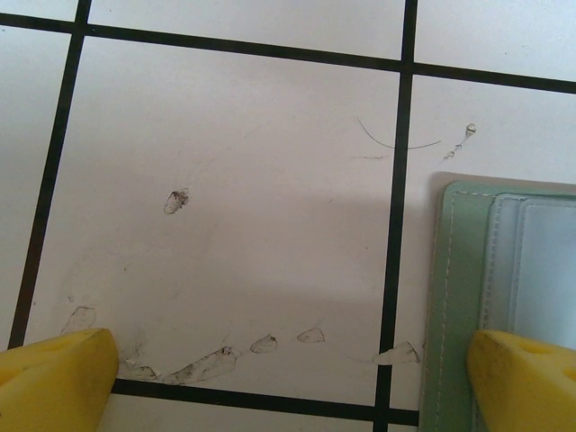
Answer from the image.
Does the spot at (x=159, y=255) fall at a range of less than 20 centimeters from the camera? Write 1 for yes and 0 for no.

1

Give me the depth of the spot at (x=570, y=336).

That's 9.5 centimeters.

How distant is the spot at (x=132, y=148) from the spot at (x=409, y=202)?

I get 8.1 centimeters.

